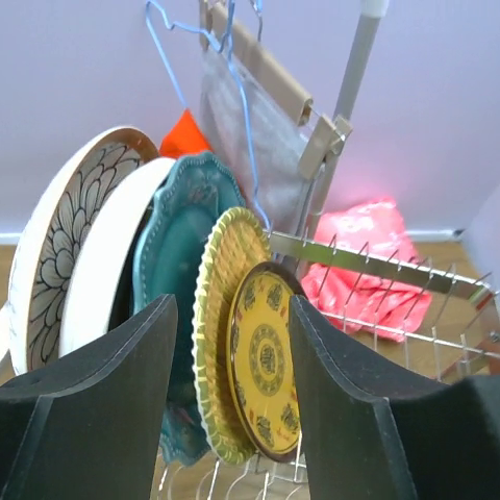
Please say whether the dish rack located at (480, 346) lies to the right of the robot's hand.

yes

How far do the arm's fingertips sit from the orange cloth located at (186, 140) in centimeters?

40.4cm

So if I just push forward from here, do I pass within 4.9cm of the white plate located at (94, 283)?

no

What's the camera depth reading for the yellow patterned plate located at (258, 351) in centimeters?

31.6cm

